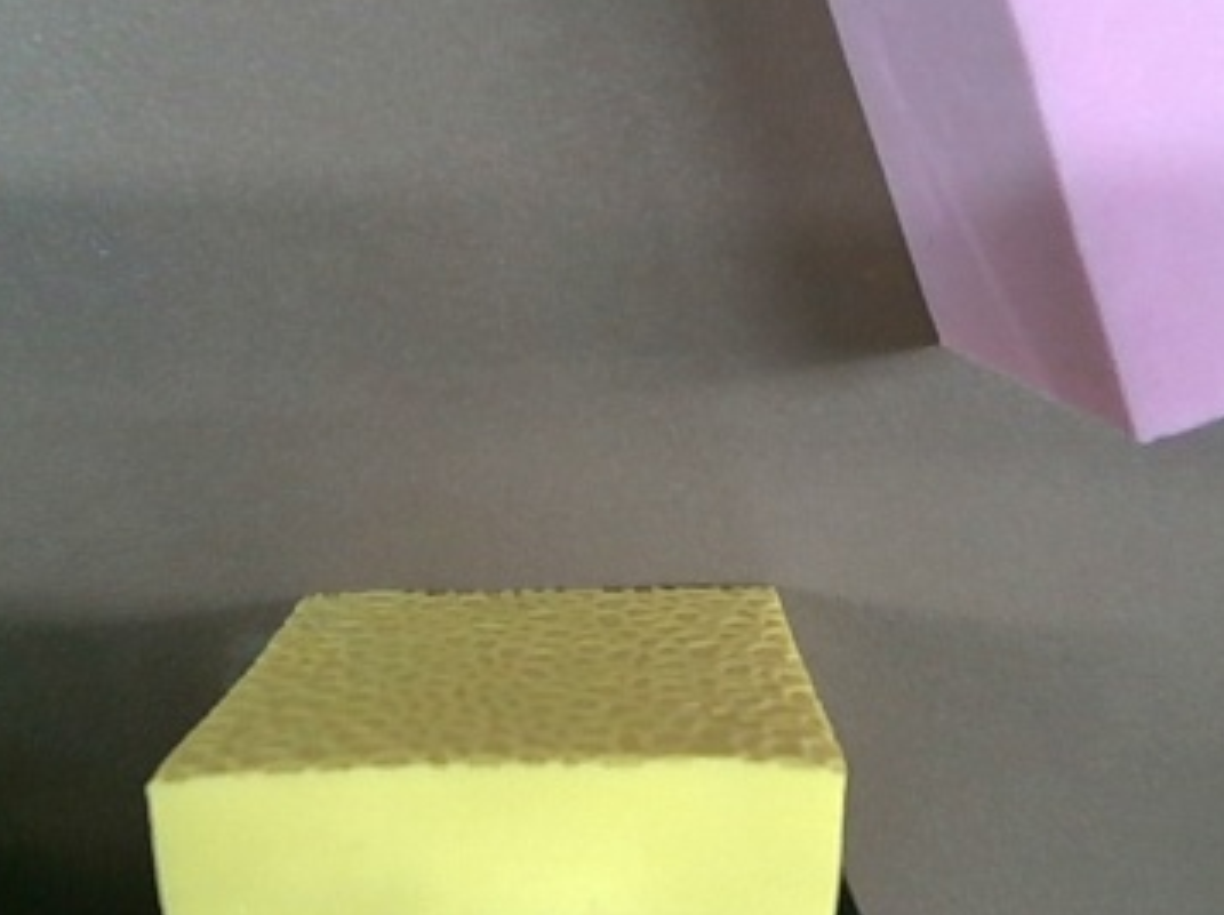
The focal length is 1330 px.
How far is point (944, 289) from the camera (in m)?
0.156
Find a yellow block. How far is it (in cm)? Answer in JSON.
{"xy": [498, 851], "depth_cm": 10.9}
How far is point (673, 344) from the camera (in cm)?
16.6
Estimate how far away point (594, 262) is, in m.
0.164
